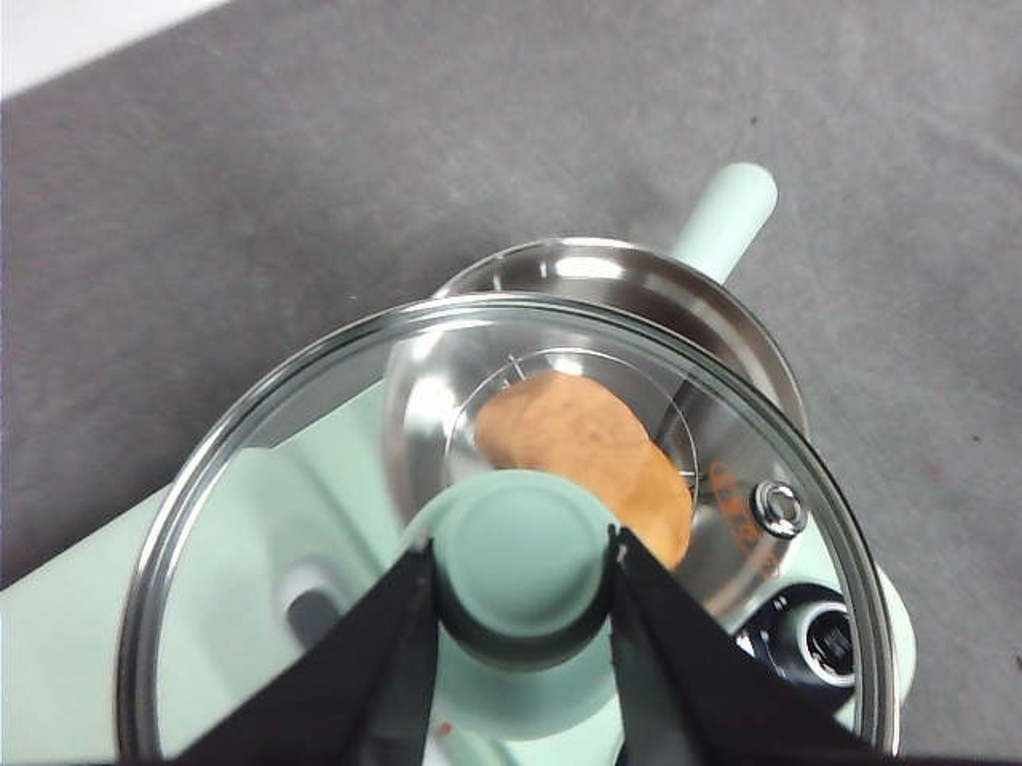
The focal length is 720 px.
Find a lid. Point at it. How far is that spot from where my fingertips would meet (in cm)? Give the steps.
Where the fingertips would meet: pixel (529, 557), depth ~ 12.3 cm
Lid: pixel (281, 485), depth ~ 29.5 cm
Ahead = object depth - fingertip depth = 29.5 - 12.3 = 17.2 cm
Right of the fingertips ~ -9.9 cm
Down from the fingertips ~ 1.2 cm
Total distance = sqrt(ahead**2 + right**2 + down**2) = sqrt(17.2**2 + (-9.9)**2 + 1.2**2) = 19.9 cm
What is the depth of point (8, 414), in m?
0.38
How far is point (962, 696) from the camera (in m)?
0.37
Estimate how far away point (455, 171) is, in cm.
46.5
